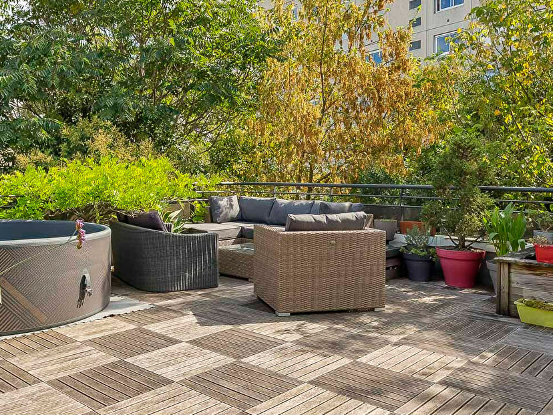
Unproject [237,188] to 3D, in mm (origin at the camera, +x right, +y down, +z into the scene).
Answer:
(-735, -369, 9968)

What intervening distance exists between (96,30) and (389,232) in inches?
363

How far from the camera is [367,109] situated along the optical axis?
9.09m

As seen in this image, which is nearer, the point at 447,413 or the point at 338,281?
the point at 447,413

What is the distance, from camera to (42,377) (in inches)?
117

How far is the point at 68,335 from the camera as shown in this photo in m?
3.72

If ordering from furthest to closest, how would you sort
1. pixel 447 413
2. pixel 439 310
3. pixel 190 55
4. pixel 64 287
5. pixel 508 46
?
1. pixel 190 55
2. pixel 508 46
3. pixel 439 310
4. pixel 64 287
5. pixel 447 413

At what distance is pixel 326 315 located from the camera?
447 centimetres

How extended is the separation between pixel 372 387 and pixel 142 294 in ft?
8.80

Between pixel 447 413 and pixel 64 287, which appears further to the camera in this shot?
pixel 64 287

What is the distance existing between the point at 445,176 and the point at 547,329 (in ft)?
6.03

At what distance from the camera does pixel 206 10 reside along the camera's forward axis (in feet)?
39.6

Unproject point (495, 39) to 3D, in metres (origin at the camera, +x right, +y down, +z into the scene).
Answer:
(2.98, -2.31, 7.55)

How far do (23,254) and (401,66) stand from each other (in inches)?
279

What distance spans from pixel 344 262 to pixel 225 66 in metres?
8.88

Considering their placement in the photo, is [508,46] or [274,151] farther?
[274,151]

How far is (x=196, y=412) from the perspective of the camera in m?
2.62

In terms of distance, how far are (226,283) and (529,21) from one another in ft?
16.4

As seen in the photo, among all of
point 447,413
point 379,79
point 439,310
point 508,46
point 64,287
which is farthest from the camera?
point 379,79

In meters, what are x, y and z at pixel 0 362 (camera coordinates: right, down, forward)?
(-1.64, 0.92, 3.17)

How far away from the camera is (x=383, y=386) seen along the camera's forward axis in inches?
118

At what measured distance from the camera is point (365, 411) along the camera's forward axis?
2.69 m

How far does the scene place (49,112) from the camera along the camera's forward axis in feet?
38.2
